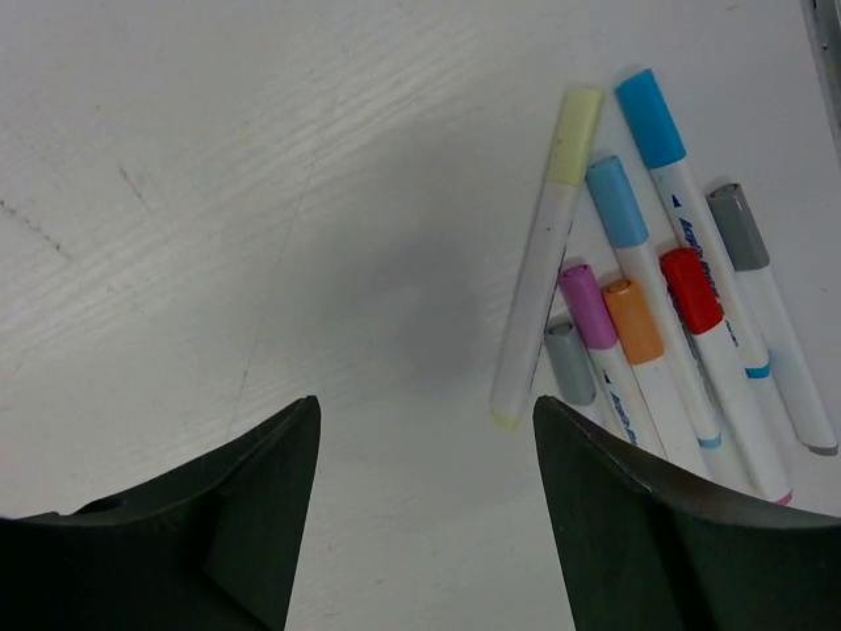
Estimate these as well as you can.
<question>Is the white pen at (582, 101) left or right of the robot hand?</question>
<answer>Right</answer>
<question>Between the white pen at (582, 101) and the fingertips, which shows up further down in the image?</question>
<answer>The fingertips</answer>
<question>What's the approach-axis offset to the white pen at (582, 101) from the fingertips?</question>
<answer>8.3 cm</answer>
